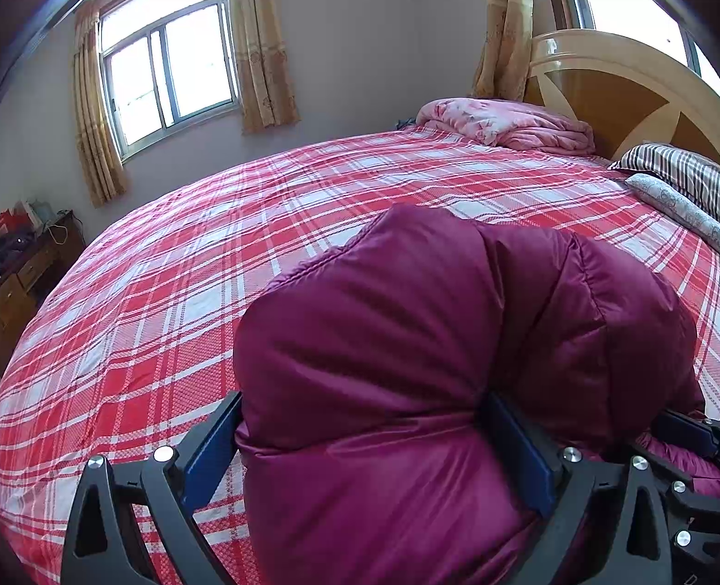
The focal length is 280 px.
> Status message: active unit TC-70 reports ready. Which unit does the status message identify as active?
The status message identifies the active unit as TC-70.
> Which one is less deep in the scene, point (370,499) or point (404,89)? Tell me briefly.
Out of point (370,499) and point (404,89), closest to the camera is point (370,499).
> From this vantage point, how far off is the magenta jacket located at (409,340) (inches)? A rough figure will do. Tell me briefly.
The magenta jacket located at (409,340) has a depth from the camera of 3 inches.
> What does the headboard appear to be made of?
Wood
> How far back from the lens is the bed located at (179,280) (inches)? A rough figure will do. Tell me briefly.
The depth of the bed located at (179,280) is 11 inches.
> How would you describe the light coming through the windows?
Bright, overexposed daylight
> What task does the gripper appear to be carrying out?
Handling or folding a padded garment
